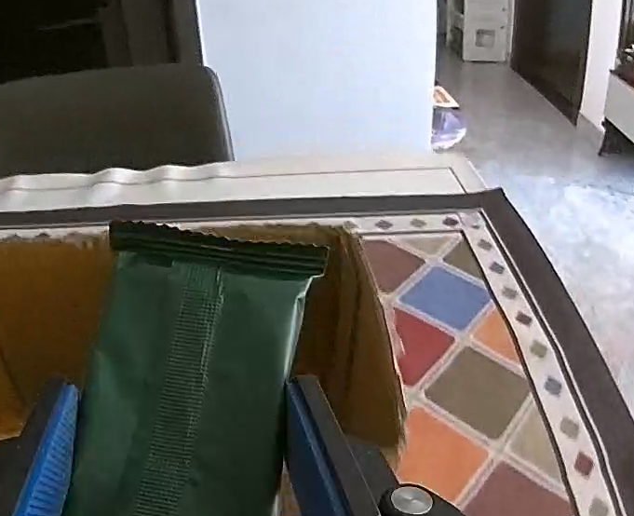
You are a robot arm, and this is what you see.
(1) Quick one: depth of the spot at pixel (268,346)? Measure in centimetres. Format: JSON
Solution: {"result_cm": 12}
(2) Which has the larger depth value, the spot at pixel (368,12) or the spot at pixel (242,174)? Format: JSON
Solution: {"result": "spot at pixel (368,12)"}
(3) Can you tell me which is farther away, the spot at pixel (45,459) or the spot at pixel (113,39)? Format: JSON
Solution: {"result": "spot at pixel (113,39)"}
